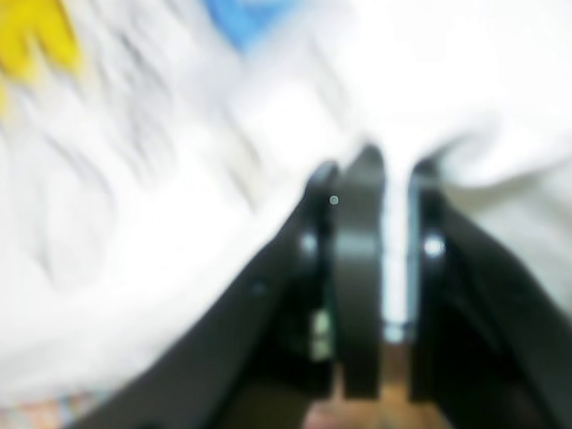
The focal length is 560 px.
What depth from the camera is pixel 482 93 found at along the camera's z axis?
0.215 meters

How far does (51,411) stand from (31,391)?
1.4 cm

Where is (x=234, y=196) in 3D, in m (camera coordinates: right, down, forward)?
(-0.021, -0.008, 0.251)

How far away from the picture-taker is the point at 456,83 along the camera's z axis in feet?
0.719

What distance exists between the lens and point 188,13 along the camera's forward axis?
0.275 meters

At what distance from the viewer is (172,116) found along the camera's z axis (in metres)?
0.272

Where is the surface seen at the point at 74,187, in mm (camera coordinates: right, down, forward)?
(-96, -12, 282)

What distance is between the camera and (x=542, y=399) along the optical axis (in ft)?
0.189

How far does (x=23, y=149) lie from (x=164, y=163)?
84mm

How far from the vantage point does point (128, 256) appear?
0.257 meters

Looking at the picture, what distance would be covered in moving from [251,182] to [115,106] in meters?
0.083

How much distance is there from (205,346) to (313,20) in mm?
202

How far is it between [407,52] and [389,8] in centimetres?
2.1

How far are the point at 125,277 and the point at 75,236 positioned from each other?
0.111 feet

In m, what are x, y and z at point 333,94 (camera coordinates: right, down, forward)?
(0.021, -0.051, 0.241)

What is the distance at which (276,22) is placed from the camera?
255 mm

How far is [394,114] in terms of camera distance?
22.8 cm

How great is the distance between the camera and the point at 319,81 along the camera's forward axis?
24.4cm
